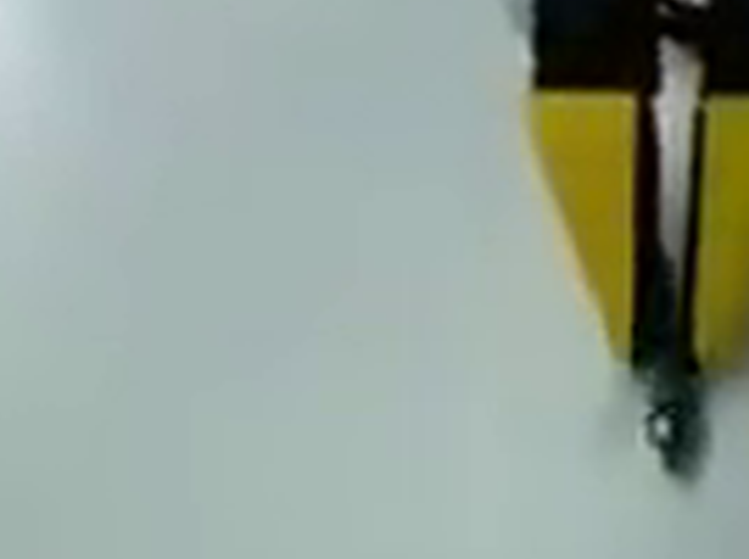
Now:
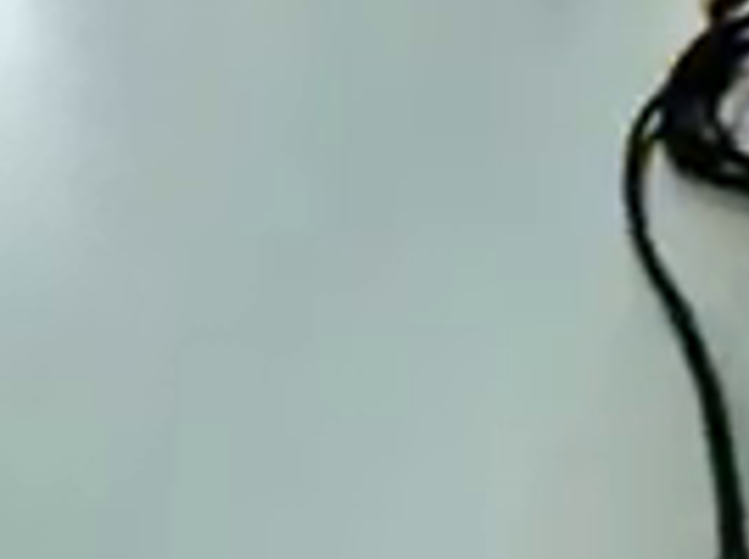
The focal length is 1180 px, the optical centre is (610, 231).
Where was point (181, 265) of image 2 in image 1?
[168, 193]
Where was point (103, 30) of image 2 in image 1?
out of view
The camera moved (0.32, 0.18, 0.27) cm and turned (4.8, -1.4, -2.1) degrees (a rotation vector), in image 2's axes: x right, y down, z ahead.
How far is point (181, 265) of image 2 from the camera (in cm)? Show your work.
Match in image 1: (168, 193)
Lens distortion: too large to triangulate
Depth ≈ 29.8 cm
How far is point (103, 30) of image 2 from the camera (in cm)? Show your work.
Match in image 1: out of view, so can't triangulate
Depth ≈ 53.9 cm
